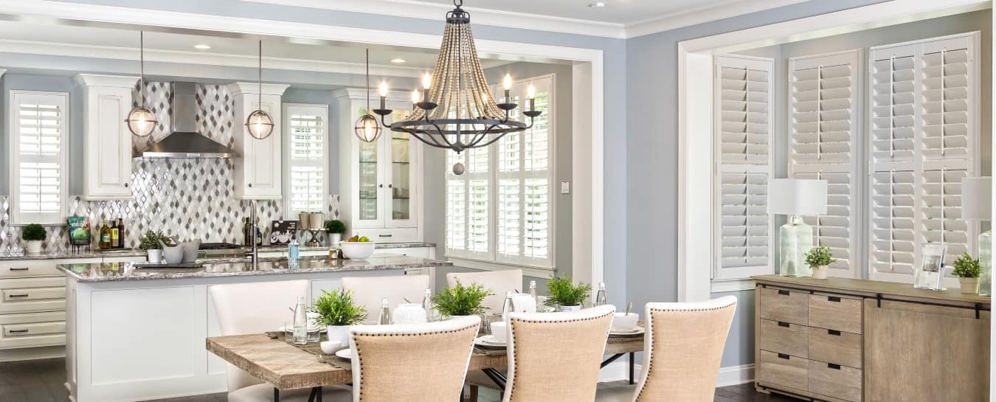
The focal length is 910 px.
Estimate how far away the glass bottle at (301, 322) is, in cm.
353.1
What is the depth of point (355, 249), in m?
6.285
